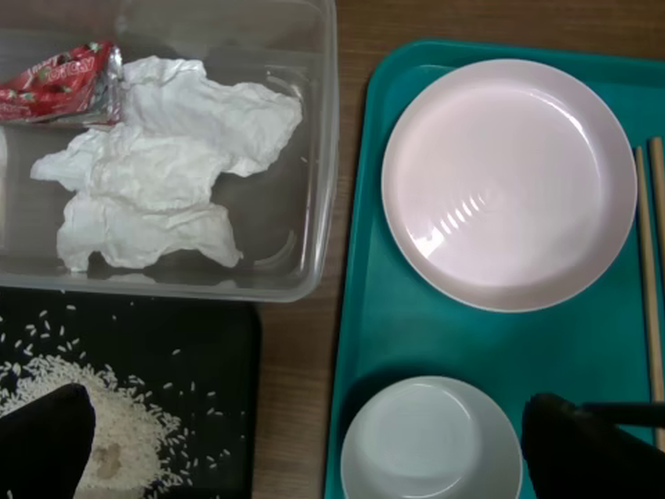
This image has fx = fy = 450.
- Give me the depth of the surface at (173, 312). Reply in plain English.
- Estimated at 13.5 inches.
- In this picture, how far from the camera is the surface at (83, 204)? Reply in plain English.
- Its depth is about 12.6 inches.
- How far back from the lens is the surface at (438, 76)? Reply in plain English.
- 14.1 inches or so.
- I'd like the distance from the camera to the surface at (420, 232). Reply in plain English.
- Close to 13.7 inches.
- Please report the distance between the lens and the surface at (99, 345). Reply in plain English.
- Around 13.3 inches.
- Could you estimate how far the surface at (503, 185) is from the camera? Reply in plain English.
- The camera is 14.0 inches from the surface at (503, 185).
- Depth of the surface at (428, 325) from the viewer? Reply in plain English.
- I'd estimate 13.8 inches.
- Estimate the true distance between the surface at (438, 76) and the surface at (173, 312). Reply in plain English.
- Just about 10.9 inches.
